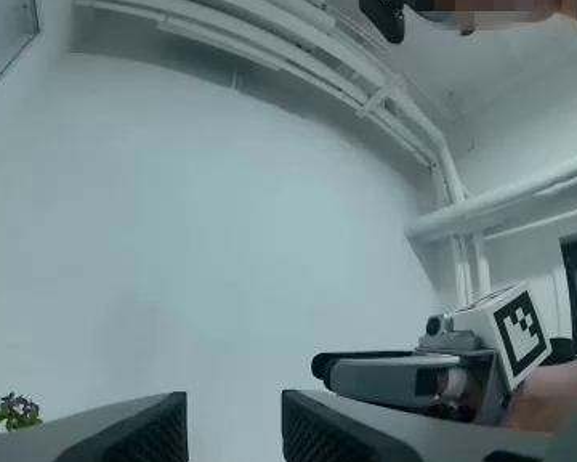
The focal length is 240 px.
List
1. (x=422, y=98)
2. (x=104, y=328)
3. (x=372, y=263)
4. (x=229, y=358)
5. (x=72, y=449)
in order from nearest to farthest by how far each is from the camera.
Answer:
1. (x=72, y=449)
2. (x=104, y=328)
3. (x=229, y=358)
4. (x=372, y=263)
5. (x=422, y=98)

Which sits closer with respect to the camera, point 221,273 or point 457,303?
point 221,273

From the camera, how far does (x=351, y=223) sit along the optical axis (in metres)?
1.589

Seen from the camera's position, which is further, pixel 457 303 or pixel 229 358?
pixel 457 303

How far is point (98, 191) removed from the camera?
860 mm

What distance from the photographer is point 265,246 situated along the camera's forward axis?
1194 millimetres

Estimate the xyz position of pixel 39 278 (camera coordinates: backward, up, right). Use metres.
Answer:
(-0.619, -0.142, -0.952)

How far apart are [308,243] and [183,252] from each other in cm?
67.1

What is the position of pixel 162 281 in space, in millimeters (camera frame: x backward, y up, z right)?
(-885, -198, -514)

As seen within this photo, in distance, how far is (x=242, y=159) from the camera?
130.3 centimetres

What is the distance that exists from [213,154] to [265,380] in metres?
1.152

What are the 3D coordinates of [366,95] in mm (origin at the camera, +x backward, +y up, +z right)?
(-1626, 936, 551)

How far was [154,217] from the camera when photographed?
959 millimetres

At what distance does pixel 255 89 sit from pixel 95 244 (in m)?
1.384

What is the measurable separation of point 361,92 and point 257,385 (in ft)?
6.141

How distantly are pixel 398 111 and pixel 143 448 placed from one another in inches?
89.50

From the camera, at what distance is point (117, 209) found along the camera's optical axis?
2.902 feet

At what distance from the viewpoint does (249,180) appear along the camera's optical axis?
4.186ft

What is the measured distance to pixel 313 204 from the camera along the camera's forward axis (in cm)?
145.4

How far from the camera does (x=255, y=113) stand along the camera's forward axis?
4.834 feet

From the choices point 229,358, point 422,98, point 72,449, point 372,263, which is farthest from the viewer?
point 422,98

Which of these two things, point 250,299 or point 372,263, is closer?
point 250,299

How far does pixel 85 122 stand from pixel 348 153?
1.671 meters
